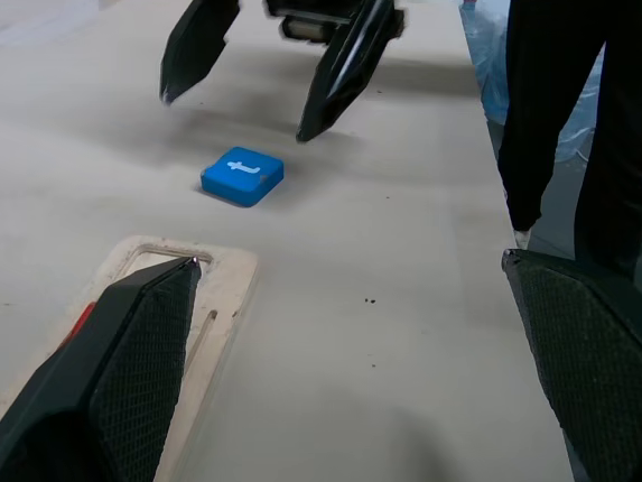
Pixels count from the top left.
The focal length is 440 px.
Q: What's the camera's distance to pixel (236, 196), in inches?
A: 8.3in
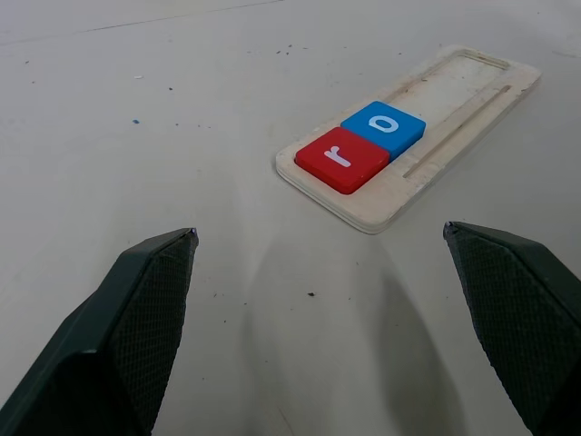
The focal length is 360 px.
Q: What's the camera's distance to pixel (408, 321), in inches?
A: 4.8in
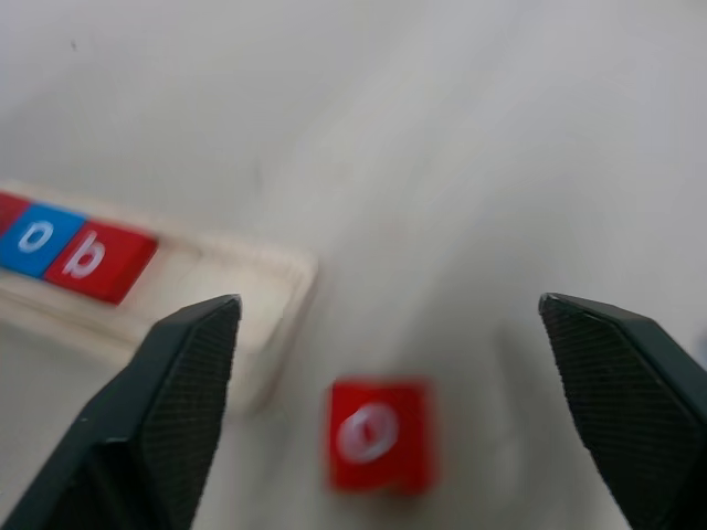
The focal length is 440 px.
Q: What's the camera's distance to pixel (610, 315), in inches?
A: 3.1in
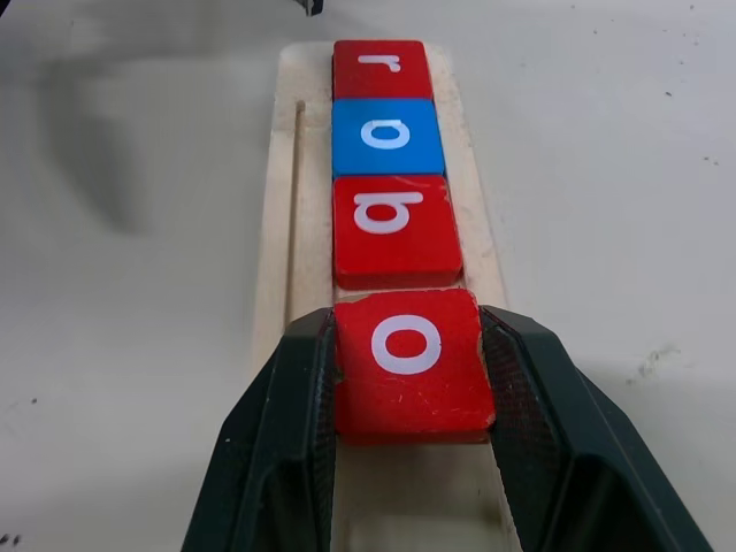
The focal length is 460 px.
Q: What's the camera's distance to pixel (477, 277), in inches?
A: 4.5in
